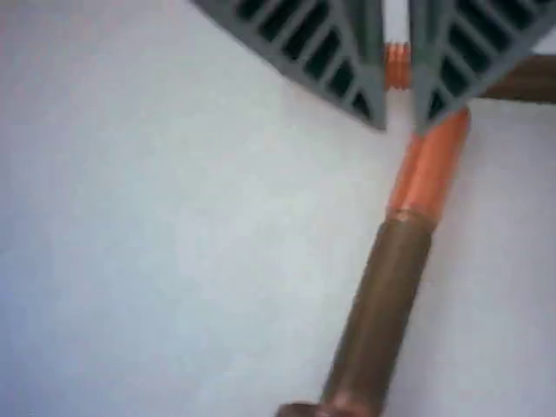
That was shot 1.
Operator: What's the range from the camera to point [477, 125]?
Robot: approximately 16.3 cm
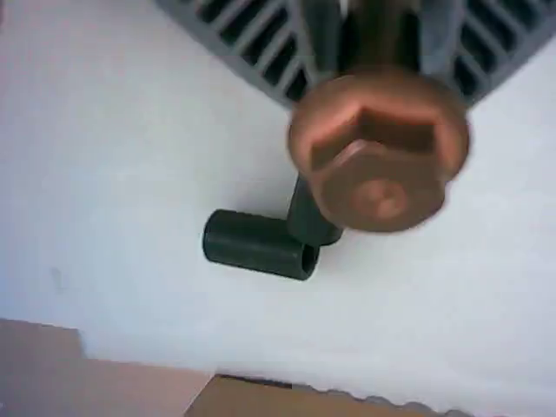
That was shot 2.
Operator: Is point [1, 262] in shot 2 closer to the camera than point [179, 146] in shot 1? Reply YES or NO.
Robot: NO
